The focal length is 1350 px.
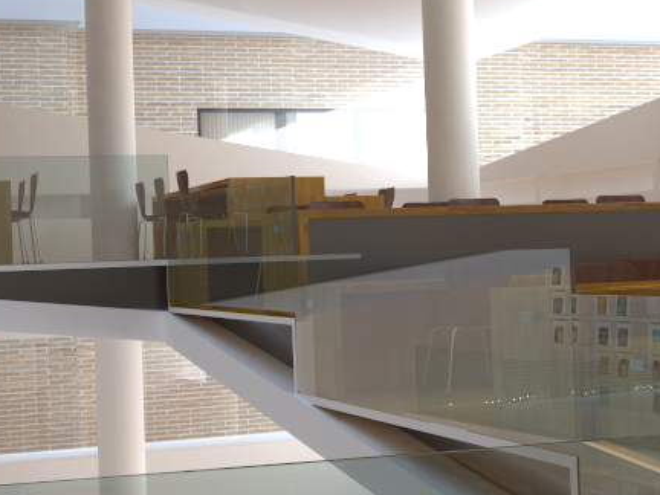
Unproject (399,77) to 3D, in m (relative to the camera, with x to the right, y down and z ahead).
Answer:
(0.80, -1.97, 15.61)

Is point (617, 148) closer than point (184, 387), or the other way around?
point (617, 148)

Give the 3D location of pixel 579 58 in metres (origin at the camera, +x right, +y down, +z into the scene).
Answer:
(2.37, -1.79, 12.76)

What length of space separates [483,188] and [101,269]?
6174 mm

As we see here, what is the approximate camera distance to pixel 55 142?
14.2 m

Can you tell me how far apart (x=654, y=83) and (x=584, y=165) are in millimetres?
1247

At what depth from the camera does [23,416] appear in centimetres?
1425

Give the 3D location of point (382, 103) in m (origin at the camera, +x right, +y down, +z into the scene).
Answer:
(0.61, -1.66, 15.53)

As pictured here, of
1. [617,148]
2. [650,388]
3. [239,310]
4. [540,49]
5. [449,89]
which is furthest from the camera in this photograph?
[540,49]

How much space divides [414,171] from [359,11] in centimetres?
235

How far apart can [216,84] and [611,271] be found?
9184mm

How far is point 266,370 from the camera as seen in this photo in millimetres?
8224

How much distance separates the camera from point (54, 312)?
383 inches

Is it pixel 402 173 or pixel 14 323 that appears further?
pixel 402 173

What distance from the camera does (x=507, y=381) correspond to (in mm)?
5443

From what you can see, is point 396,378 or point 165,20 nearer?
point 396,378

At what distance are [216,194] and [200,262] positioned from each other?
58 centimetres

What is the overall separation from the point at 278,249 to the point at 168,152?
22.7 ft

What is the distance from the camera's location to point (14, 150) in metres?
14.0

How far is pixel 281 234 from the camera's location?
7.77 m

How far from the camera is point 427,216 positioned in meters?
7.88

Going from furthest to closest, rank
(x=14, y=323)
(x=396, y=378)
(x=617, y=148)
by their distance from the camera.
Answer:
(x=617, y=148), (x=14, y=323), (x=396, y=378)

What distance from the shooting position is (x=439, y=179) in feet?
36.1
